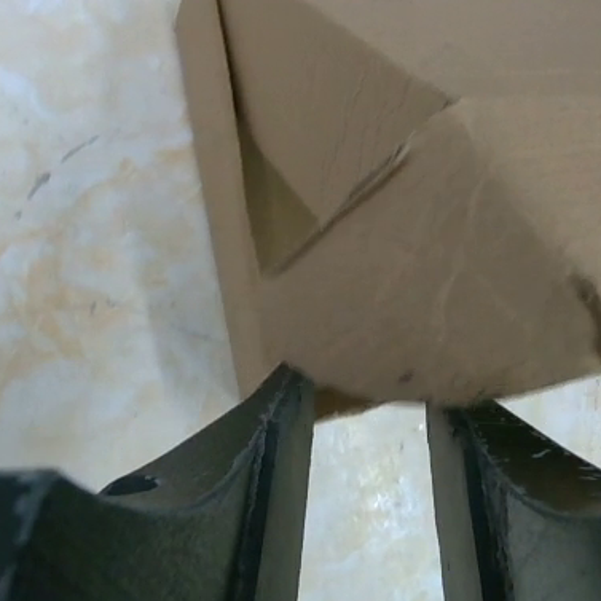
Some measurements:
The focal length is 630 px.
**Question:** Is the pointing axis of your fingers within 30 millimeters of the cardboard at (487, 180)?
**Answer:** No.

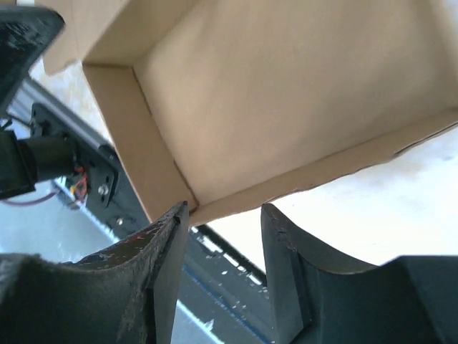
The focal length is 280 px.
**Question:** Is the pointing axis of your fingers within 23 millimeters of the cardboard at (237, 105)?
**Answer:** No.

